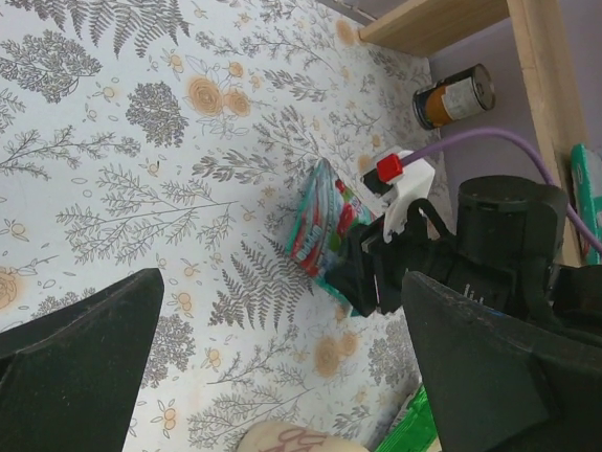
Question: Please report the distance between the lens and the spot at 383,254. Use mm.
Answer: Roughly 371 mm

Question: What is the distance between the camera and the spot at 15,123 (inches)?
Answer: Roughly 11.3 in

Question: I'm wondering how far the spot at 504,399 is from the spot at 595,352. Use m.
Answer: Roughly 0.019 m

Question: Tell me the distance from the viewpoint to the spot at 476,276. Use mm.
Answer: Roughly 328 mm

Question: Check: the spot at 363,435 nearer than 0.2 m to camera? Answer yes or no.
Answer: No

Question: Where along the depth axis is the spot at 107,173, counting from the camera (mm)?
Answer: Roughly 328 mm

